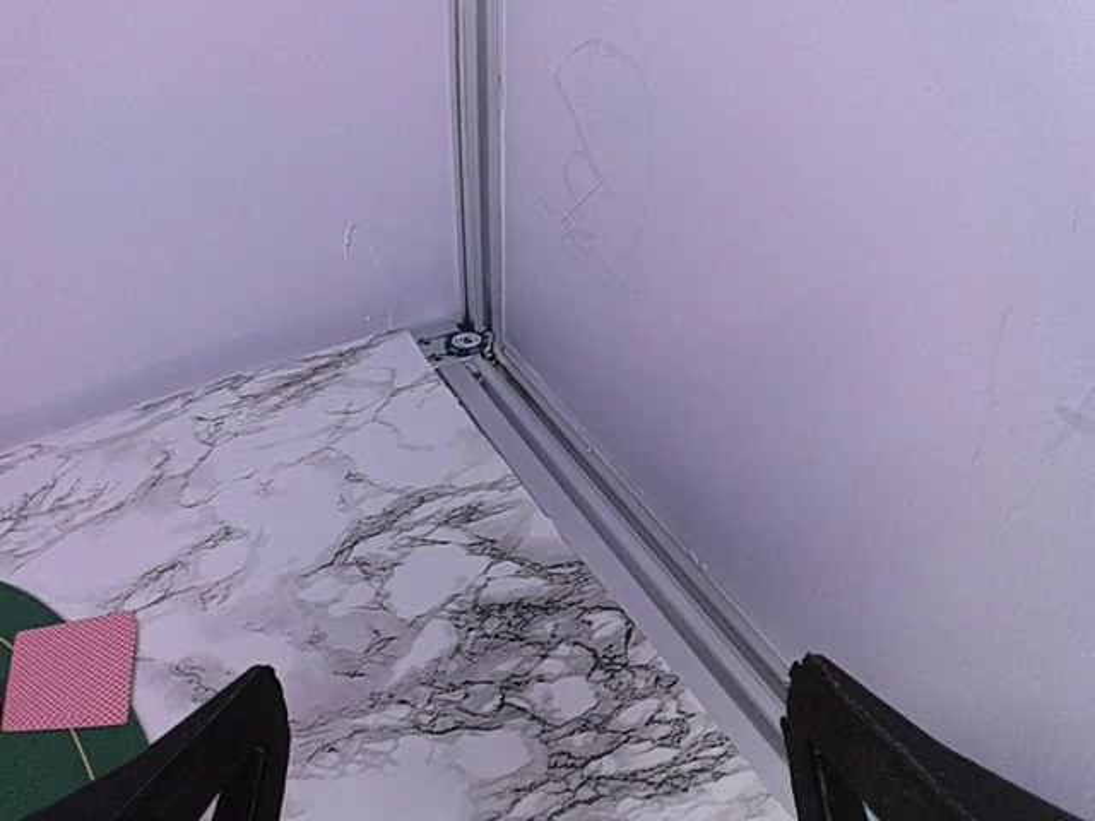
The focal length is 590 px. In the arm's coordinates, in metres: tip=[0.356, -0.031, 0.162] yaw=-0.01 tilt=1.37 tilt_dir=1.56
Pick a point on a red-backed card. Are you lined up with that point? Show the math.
Red-backed card: at (71, 676)
Going straight down, the gripper lands: below the image
Error right in the image ≈ -0.248 m
Error up in the image ≈ 0.050 m
Image right, in the arm's axes = (cos(yaw), sin(yaw)) = (cos(-0.01), sin(-0.01)) = (1.000, -0.010)
Image up, in the arm's axes = (-sin(yaw), cos(yaw)) = (0.010, 1.000)
Move = error right × image right + error up × image up = -0.248 × (1.000, -0.010) + 0.050 × (0.010, 1.000) = (-0.247, 0.052) m
Goal = tip + move = (0.356, -0.031) + (-0.247, 0.052) = (0.109, 0.021) m
Distance to move = √((-0.247)² + 0.052²) = 0.252 m
Lined up (within 0.02 m)? 0.252 ≥ 0.02, so no
